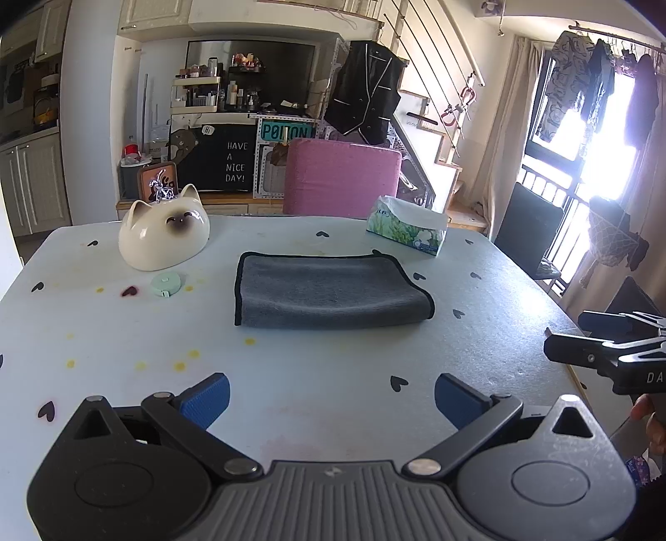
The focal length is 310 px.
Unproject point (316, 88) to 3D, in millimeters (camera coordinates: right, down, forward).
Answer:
(-113, -1532, 1824)

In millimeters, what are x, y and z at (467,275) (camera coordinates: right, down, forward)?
(300, -62, 639)

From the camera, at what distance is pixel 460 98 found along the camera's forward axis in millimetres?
1814

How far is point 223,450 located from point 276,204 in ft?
7.08

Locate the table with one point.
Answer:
(334, 367)

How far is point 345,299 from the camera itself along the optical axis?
1.580ft

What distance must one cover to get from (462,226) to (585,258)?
1.15 m

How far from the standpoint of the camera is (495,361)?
0.44m

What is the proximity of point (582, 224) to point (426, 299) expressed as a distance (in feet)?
8.27

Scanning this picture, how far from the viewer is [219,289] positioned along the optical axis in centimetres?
46.2

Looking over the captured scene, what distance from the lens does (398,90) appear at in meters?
1.68

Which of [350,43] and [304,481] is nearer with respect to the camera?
[304,481]

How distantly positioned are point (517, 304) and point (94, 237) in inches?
36.50

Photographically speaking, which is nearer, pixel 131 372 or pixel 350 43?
pixel 131 372

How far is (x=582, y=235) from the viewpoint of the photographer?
192.8cm

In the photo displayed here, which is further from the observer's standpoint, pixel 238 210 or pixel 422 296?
pixel 238 210

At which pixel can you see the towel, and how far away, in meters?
(329, 292), 0.488 meters

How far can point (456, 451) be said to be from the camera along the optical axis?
6.6 centimetres

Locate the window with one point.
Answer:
(600, 137)

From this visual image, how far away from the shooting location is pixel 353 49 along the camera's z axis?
145.2 cm
